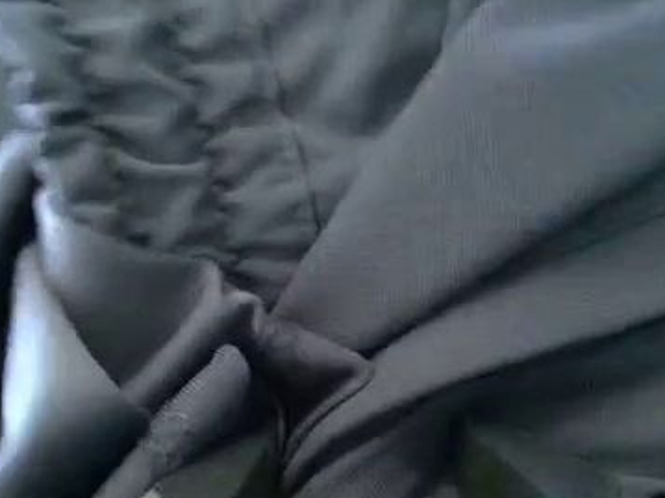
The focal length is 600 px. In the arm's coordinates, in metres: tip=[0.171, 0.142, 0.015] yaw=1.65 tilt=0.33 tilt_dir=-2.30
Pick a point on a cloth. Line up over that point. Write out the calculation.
Cloth: at (299, 371)
Where the gripper would land: (358, 435)
Error right in the image ≈ -0.008 m
Error up in the image ≈ 0.015 m
Image right, in the arm's axes = (cos(yaw), sin(yaw)) = (cos(1.65), sin(1.65)) = (-0.079, 0.997)
Image up, in the arm's axes = (-sin(yaw), cos(yaw)) = (-0.997, -0.079)
Move = error right * image right + error up * image up = -0.008 * (-0.079, 0.997) + 0.015 * (-0.997, -0.079) = (-0.014, -0.009) m
New position = tip + move = (0.171, 0.142) + (-0.014, -0.009) = (0.157, 0.133) m
Distance to move = sqrt((-0.014)^2 + (-0.009)^2) = 0.017 m
Lined up before moving (within 0.02 m)? 0.017 < 0.02, so yes
